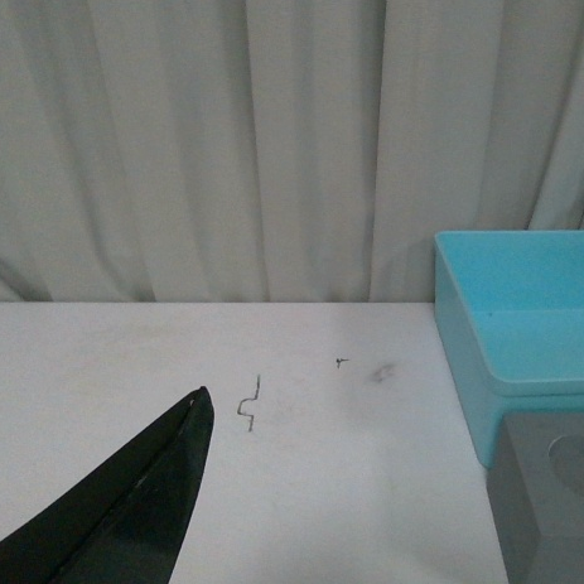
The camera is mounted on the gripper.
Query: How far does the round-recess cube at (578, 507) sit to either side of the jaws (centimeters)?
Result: Right by 11.3 centimeters
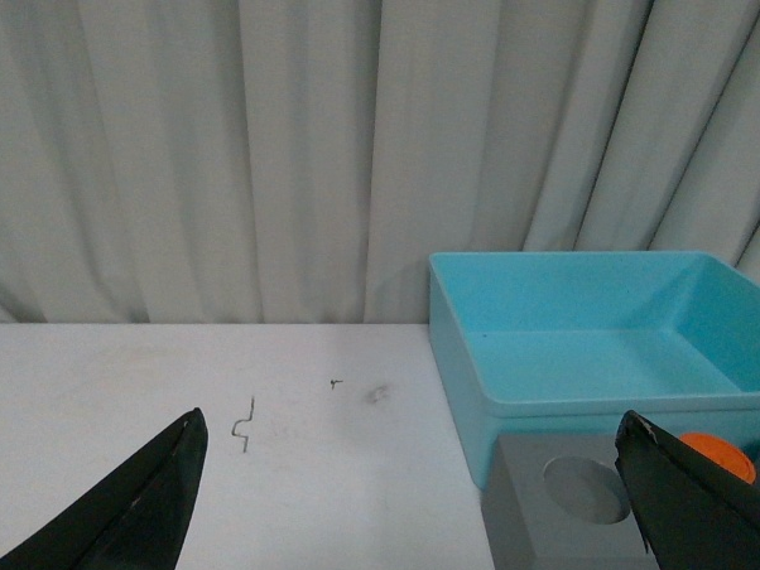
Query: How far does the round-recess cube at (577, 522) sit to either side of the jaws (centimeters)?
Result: Right by 11.7 centimeters
